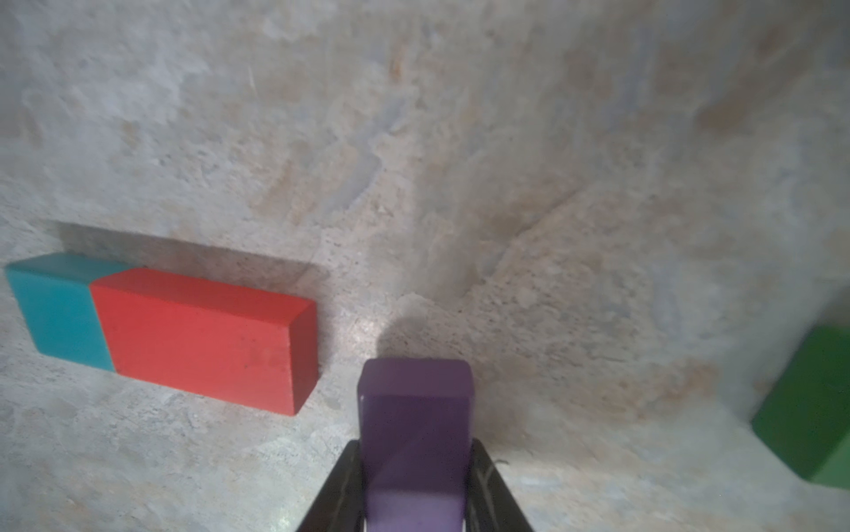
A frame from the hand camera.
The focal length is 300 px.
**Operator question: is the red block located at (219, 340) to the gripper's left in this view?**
yes

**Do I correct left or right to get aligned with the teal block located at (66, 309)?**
Relative to my fingers, the teal block located at (66, 309) is on my left.

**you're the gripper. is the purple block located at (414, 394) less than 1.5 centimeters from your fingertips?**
no

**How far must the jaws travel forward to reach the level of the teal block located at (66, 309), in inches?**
The gripper's remaining advance to be level with the teal block located at (66, 309) is 0.5 inches.

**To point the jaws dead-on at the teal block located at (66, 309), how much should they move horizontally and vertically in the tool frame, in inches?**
The sideways and vertical offset from the gripper's axis to the teal block located at (66, 309) is 4.1 inches left and 1.6 inches up.

